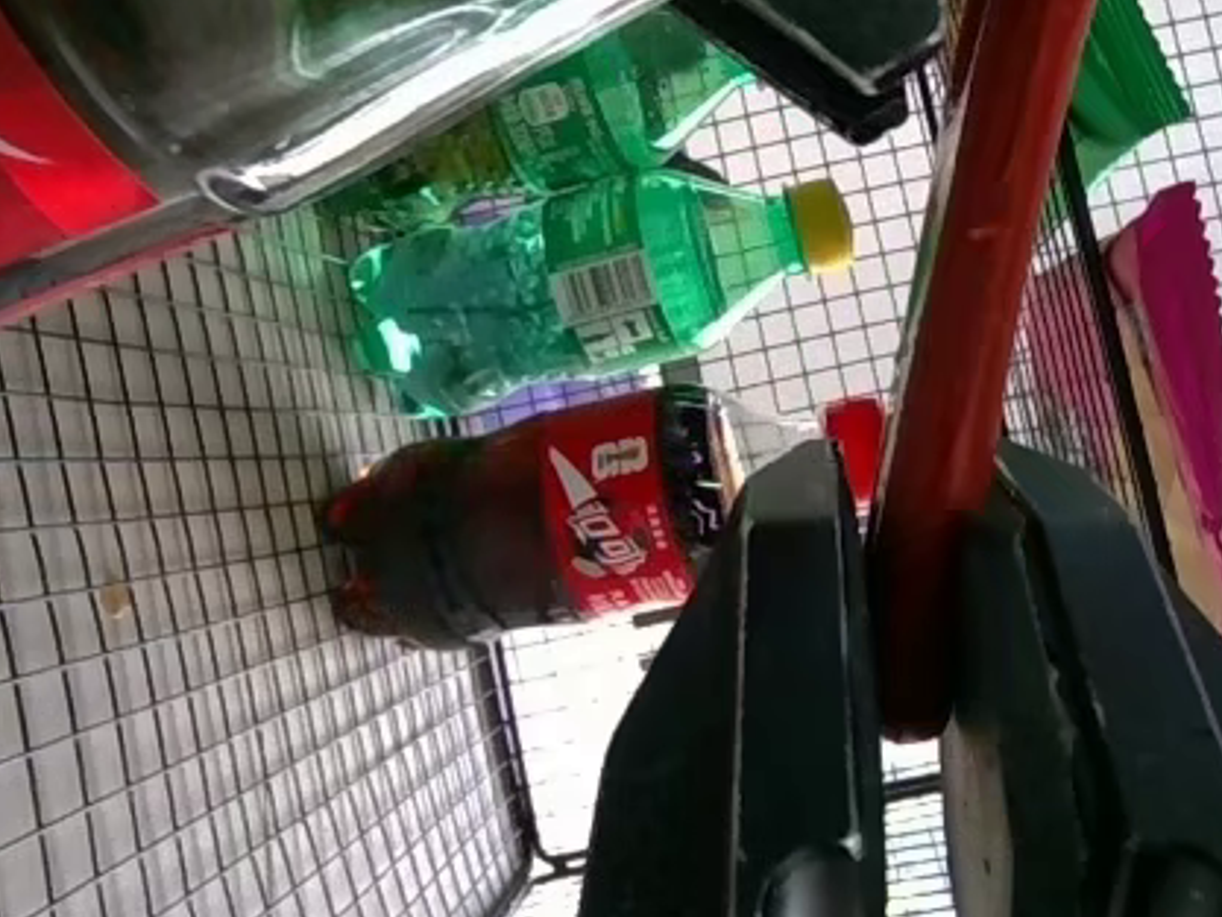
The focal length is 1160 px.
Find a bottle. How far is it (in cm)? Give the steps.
Position in the image: (625, 273)
Opposite edges: (359, 340), (848, 218)
Size in the image = sqrt((848 - 359)**2 + (340 - 218)**2) = 504 px
True size ~ 16.1 cm
Depth = focal length * true size / size in the image = 1160 * 16.1 / 504 = 37.1 cm
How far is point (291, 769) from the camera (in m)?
0.268
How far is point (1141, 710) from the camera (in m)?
0.065
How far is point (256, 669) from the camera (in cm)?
26.4
